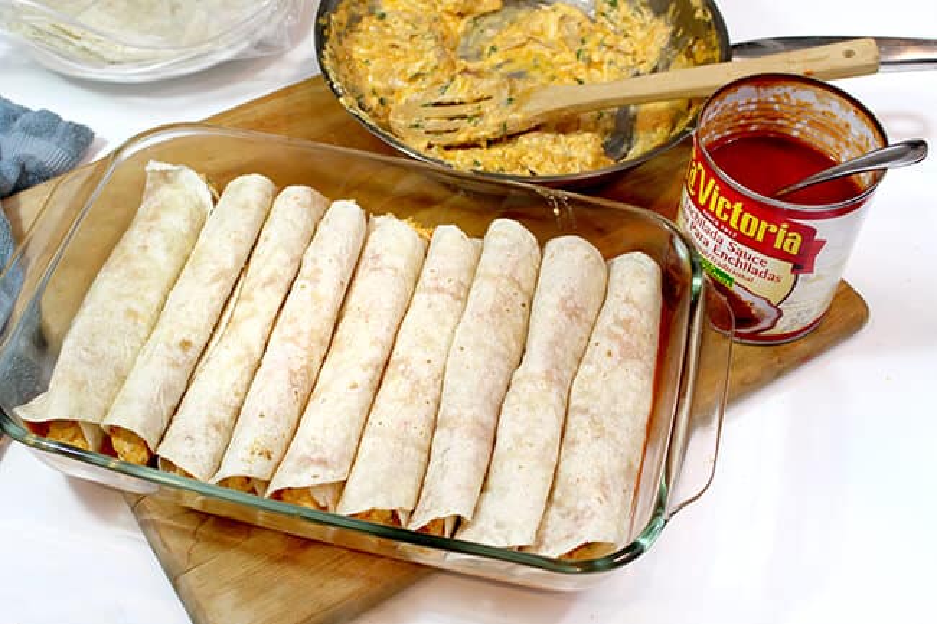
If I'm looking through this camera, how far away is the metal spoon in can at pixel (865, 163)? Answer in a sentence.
I'd say 69.8 cm.
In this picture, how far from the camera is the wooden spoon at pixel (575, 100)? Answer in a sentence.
The depth is 83.7 cm.
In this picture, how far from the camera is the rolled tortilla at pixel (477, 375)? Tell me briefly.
70.6 cm from the camera.
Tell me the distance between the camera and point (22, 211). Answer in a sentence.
I'd estimate 82.7 cm.
